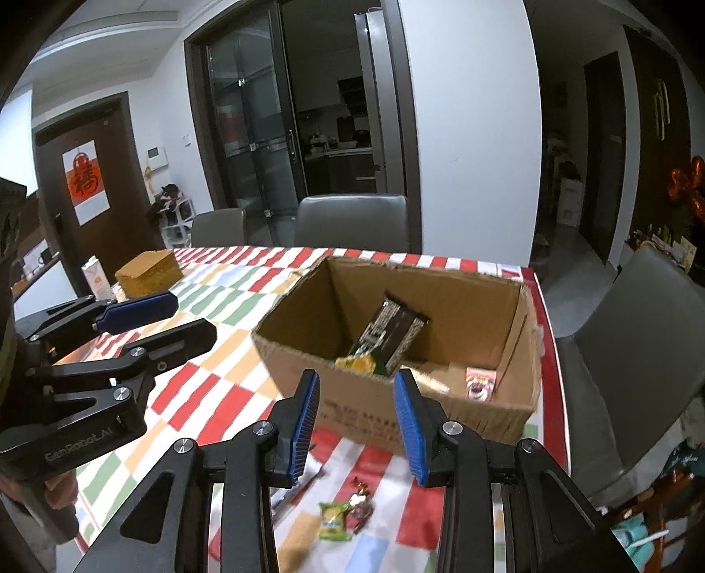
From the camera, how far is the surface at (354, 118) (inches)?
119.6 inches
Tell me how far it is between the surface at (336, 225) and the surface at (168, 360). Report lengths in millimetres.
728 millimetres
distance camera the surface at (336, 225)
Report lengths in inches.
30.7 inches
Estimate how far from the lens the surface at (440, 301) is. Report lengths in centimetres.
28.6 centimetres
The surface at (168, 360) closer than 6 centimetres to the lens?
No
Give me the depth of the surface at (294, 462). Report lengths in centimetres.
6.9 centimetres
